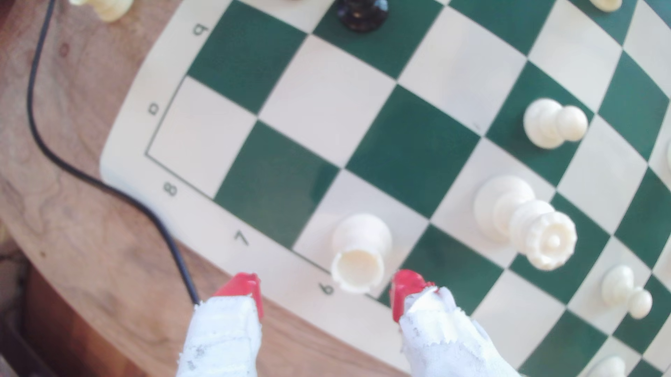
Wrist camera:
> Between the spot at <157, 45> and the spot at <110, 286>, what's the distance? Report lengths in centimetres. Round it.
11
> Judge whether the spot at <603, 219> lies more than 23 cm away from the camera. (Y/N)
N
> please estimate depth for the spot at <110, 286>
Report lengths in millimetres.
170
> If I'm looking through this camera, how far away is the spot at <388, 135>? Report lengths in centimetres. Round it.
15
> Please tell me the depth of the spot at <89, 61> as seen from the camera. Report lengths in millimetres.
152
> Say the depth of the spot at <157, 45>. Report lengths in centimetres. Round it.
15
